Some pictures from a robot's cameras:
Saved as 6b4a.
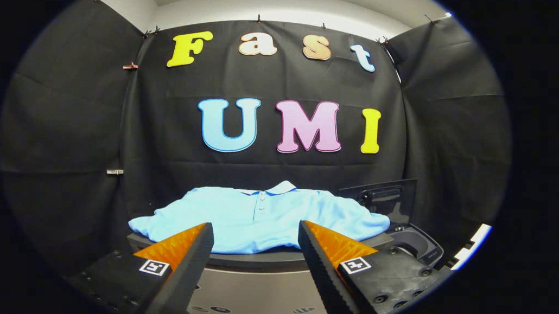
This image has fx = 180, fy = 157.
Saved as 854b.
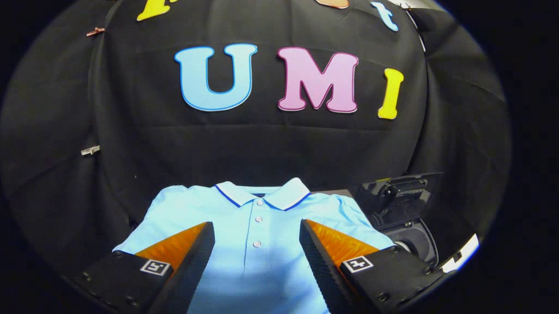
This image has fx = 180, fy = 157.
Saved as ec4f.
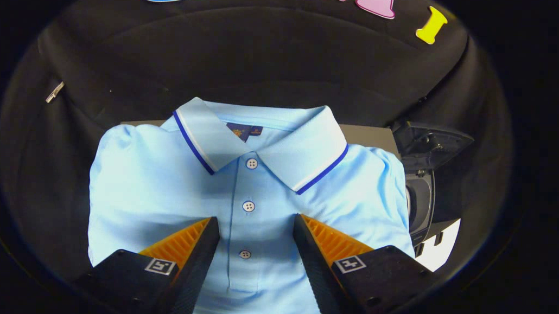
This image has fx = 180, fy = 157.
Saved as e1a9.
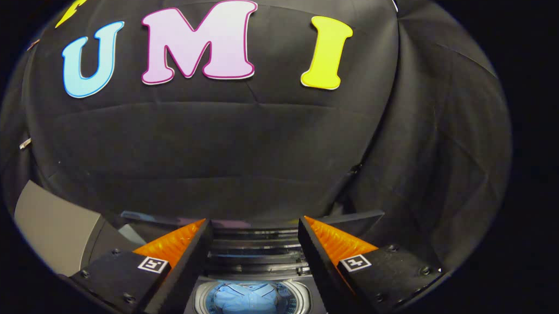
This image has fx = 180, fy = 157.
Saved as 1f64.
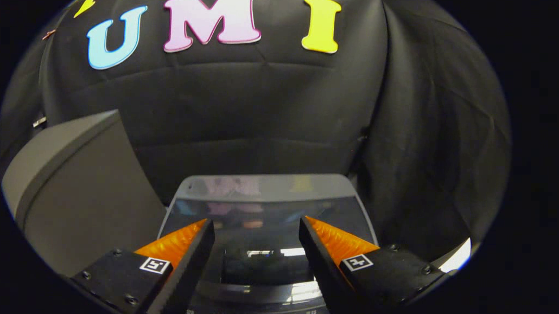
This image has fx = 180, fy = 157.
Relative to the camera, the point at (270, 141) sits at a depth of 72.6 centimetres.
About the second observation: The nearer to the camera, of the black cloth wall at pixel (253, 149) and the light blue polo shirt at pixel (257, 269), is the light blue polo shirt.
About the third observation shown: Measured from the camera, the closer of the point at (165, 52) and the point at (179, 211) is the point at (179, 211).
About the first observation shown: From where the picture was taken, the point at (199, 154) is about 84.4 centimetres away.
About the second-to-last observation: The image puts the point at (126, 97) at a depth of 37.5 centimetres.
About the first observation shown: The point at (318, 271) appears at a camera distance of 8.2 centimetres.
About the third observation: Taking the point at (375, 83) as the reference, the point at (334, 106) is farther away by 15.6 centimetres.
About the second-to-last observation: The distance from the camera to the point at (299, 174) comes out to 72.7 centimetres.
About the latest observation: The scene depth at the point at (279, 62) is 53.9 centimetres.
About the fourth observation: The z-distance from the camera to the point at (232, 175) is 65.7 centimetres.
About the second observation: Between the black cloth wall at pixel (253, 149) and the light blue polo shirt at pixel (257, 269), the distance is 61.0 centimetres.
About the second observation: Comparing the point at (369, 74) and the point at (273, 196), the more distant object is the point at (369, 74).
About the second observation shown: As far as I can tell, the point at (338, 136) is 77.2 centimetres from the camera.
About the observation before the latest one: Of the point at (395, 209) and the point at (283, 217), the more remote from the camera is the point at (283, 217).
